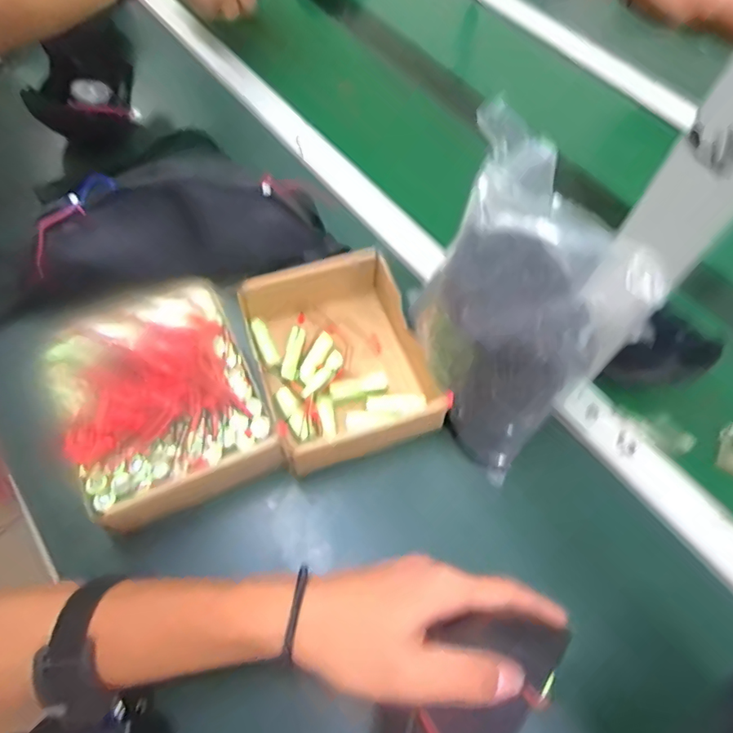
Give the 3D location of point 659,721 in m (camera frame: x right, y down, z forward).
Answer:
(0.198, 0.240, 0.348)

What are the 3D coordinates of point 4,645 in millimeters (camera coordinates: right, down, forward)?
(-213, 164, 303)

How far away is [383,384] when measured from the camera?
1.455 feet

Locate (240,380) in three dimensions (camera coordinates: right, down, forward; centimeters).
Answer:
(-9.7, 1.1, 39.6)

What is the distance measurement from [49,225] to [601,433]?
20.59 inches

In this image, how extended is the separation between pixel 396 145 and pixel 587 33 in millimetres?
440

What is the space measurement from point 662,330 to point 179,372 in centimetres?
39.5

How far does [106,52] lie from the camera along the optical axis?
0.672 meters

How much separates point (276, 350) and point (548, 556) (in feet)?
0.985

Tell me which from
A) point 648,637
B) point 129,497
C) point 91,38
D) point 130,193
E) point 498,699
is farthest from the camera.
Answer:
point 91,38

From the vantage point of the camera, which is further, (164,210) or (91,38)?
(91,38)

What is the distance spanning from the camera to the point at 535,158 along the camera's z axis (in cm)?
32.4

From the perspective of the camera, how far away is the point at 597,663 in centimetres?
39.7

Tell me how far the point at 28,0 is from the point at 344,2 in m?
0.620

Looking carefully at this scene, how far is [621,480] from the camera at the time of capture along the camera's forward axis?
44.1 centimetres

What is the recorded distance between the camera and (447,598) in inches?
11.50

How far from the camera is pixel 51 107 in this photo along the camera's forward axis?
551 millimetres

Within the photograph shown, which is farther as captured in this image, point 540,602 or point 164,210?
point 164,210

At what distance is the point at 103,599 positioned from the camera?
30.7 cm

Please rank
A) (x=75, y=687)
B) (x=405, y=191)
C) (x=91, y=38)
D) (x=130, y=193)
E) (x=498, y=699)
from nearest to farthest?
(x=498, y=699) → (x=75, y=687) → (x=130, y=193) → (x=91, y=38) → (x=405, y=191)

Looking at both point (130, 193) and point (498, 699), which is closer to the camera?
point (498, 699)

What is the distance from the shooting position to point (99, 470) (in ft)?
1.171

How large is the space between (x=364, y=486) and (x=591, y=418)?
0.209 meters
